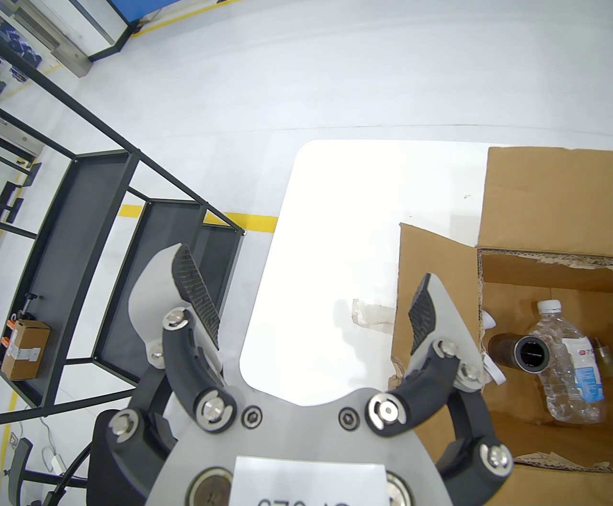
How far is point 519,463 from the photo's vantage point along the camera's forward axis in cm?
20.3

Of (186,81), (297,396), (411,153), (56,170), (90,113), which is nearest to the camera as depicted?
(297,396)

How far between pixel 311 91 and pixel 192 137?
891mm

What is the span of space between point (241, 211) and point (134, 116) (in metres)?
1.58

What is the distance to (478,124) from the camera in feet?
3.58

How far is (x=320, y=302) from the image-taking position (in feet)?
1.52

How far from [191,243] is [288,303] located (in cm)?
64.6

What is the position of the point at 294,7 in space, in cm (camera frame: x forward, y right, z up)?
(176.1, -2.5, 206.7)

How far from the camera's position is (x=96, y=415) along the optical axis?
124.2 cm

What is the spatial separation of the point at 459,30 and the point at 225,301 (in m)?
2.14

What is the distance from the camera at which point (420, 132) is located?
1.17 m

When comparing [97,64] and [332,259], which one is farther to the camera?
[97,64]

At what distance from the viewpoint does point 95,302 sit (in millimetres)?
1477

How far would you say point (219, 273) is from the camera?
1.16 metres

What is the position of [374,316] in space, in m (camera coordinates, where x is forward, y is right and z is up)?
(0.430, 0.146, -0.111)

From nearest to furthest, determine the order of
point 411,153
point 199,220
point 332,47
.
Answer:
point 411,153
point 199,220
point 332,47

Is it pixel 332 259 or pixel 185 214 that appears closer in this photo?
pixel 332 259

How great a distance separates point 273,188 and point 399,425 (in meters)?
1.34

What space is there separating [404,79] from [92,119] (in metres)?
1.53

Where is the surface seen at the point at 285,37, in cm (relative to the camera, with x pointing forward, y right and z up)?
(167.6, -9.3, 168.8)

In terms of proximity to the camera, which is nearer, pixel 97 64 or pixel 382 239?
pixel 382 239

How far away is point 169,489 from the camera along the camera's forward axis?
47 mm

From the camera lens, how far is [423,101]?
1.21 meters
